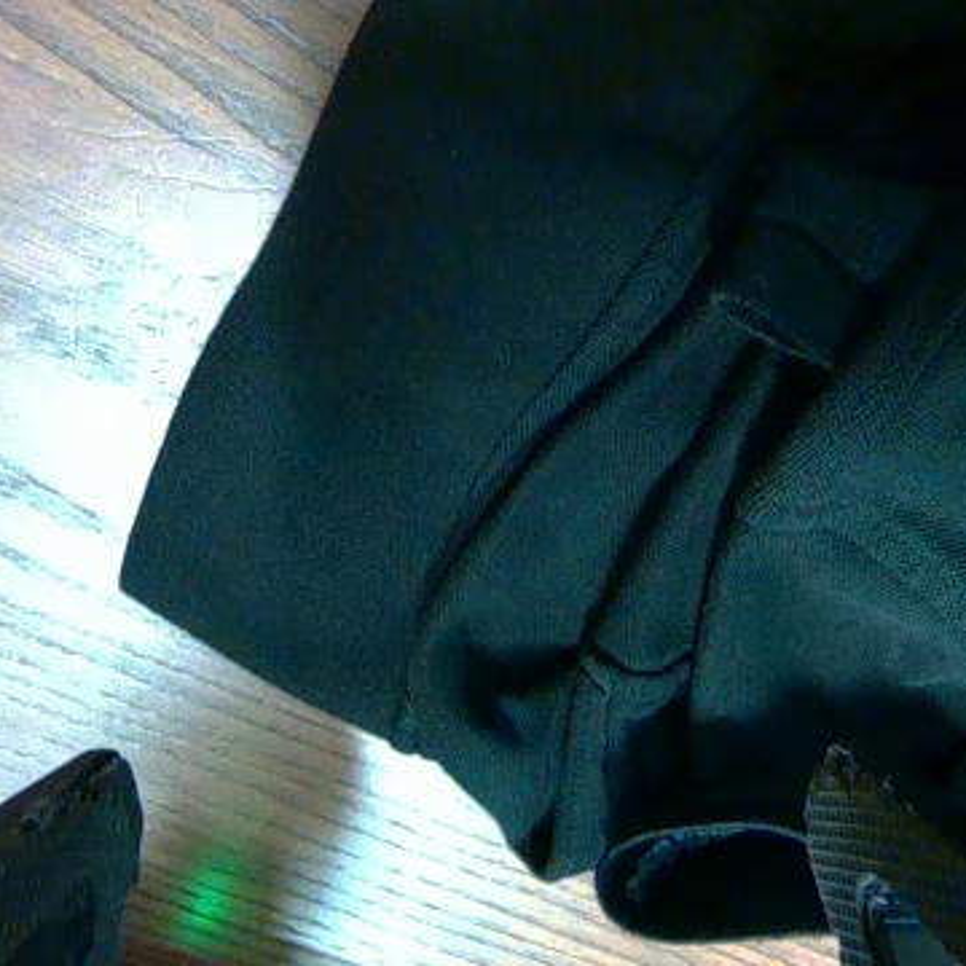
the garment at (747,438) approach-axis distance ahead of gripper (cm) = 6.7
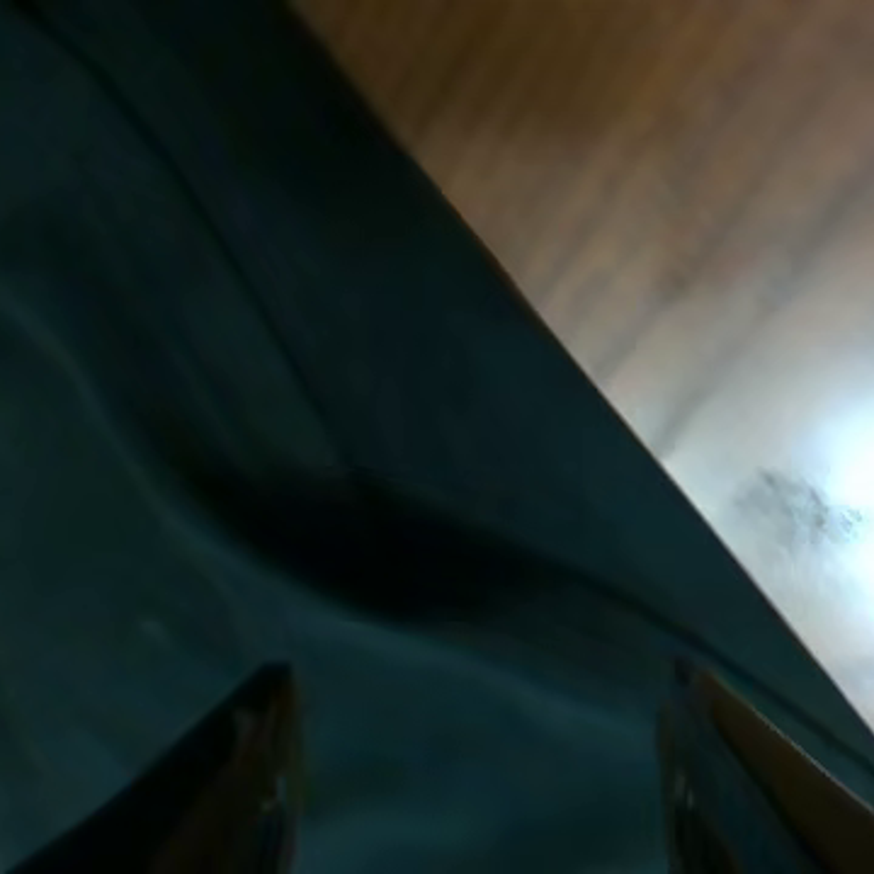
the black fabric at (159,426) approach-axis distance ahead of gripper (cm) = 8.0
